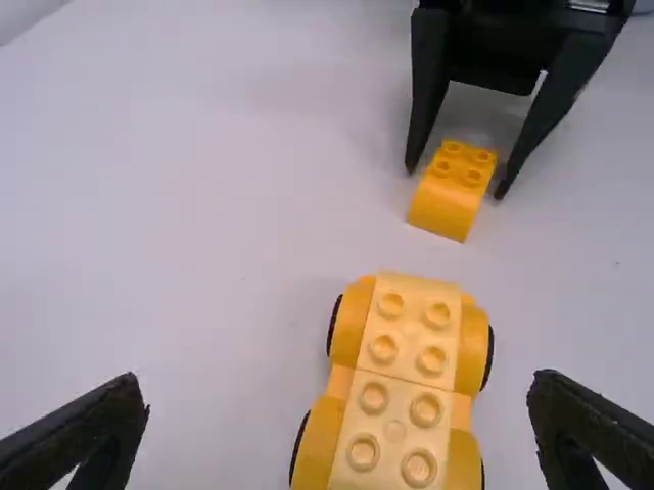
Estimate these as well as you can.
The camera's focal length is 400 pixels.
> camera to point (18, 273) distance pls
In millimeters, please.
205 millimeters
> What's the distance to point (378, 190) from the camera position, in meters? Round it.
0.23 meters
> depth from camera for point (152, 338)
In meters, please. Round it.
0.18 meters
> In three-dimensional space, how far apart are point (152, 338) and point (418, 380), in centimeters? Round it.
12 centimeters
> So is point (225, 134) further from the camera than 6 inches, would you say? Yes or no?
yes
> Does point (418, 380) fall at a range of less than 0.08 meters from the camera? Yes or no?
no
